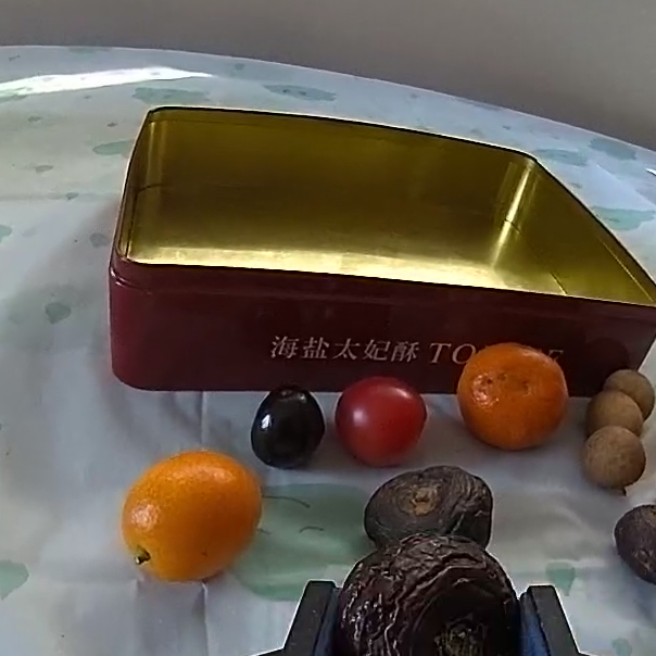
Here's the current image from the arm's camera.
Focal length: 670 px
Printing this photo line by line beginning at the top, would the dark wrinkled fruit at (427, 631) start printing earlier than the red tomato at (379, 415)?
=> no
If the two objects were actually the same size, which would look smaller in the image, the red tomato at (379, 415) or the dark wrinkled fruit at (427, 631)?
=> the red tomato
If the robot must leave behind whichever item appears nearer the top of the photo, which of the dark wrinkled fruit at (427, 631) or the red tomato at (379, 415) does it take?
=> the dark wrinkled fruit
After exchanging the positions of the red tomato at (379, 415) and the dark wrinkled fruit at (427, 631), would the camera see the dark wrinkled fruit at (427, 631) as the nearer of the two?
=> no
